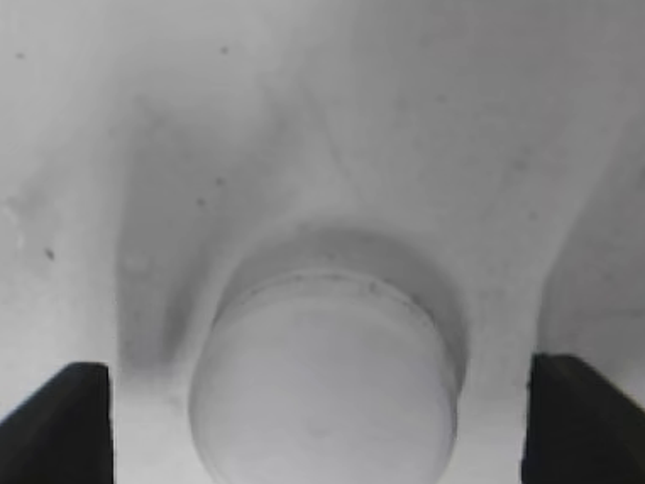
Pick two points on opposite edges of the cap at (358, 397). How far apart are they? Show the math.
True size ≈ 3.8 cm
Endpoints: (192, 397), (456, 397)
Size in the image = 456 - 192 = 264 px
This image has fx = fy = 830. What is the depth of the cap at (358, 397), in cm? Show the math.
Depth = focal length * true size / size in the image = 830 * 3.8 / 264 = 11.9 cm
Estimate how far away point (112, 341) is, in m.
0.126
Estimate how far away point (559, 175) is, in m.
0.108
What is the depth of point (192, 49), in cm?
10.8
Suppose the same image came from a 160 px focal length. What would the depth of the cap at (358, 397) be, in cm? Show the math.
Depth = focal length * true size / size in the image = 160 * 3.8 / 264 = 2.3 cm
